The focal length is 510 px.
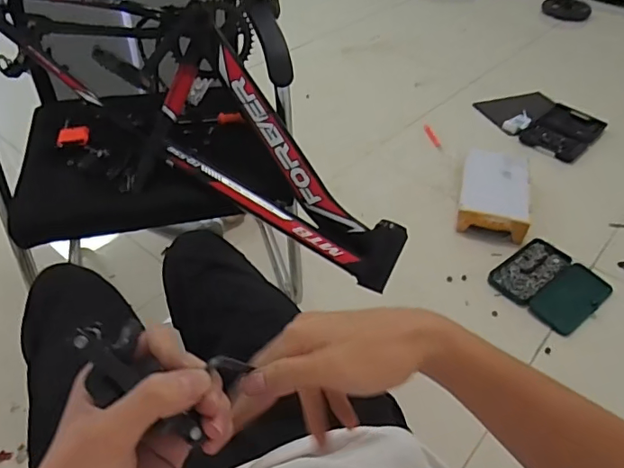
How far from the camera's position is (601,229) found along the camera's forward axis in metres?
1.447

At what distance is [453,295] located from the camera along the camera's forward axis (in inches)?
53.61

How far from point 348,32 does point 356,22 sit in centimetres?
9.9

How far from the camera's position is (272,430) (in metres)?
0.449

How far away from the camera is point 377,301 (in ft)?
4.610

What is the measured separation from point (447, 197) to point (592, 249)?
1.361ft

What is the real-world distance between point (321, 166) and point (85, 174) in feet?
2.949

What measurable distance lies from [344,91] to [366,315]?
1.851m

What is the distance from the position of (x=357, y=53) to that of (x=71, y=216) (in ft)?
5.666

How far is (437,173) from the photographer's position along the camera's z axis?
1.560 meters

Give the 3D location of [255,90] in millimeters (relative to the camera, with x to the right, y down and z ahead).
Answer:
(-98, -248, 890)

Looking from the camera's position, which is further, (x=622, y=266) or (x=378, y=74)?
(x=378, y=74)

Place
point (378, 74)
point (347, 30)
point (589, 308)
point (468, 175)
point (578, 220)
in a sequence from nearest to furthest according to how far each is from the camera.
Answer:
point (589, 308) → point (578, 220) → point (468, 175) → point (378, 74) → point (347, 30)

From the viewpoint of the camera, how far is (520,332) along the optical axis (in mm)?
1277

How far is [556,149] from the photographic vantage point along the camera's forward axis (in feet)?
5.719

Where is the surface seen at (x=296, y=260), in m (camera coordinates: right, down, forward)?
(-0.033, 0.058, 1.121)

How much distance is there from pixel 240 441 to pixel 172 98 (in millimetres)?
641

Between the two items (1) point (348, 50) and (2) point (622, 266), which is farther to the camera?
(1) point (348, 50)

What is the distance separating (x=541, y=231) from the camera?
4.930 feet

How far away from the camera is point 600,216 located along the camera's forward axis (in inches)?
57.47

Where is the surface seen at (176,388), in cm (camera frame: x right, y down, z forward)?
(-6.6, 7.6, 25.2)

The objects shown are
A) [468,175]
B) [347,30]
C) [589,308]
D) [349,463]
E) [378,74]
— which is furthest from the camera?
[347,30]

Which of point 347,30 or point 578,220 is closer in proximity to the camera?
point 578,220
